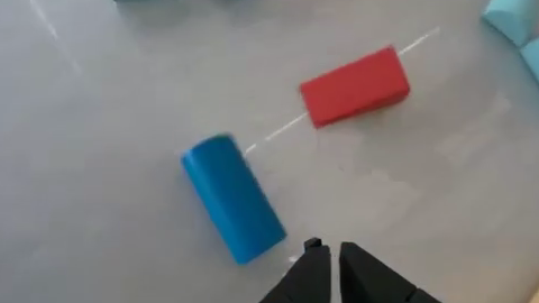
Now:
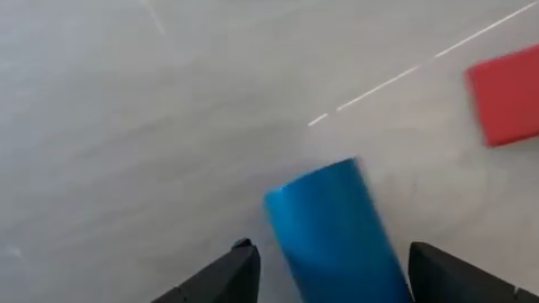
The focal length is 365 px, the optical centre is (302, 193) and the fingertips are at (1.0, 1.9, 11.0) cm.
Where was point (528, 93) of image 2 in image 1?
[331, 96]
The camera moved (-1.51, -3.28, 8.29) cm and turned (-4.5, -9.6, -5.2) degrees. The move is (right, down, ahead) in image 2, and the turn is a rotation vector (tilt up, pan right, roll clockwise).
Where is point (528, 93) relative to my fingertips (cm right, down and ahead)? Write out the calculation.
In image 1: (331, 96)
Lens distortion: small
Without the rotation = (331, 96) rotated by (4.5, 9.6, 5.2) degrees = (406, 67)
Shift in x = 406 - 528 = -122 px
Pixels from centre = 406 - 302 = 104 px
Depth = (focal length · move right - pixels from centre · move ahead) / shift = (365 · (-1.51) - 104 · 8.29) / (-122) = (-551.15 - 862.16) / (-122) = -1413.31 / (-122) = 11.6 cm
Right of the camera = (x - centre x) · depth / focal length = (528 - 302) · 11.6 / 365 = 7.2 cm
Down from the camera = (y - centre y) · depth / focal length = (93 - 193) · 11.6 / 365 = -3.2 cm
Offset = (right, down, depth) - fingertips = (7.2, -3.2, 11.6) - (1.0, 1.9, 11.0) = (6.2, -5.1, 0.6) cm
Between the fingers? no
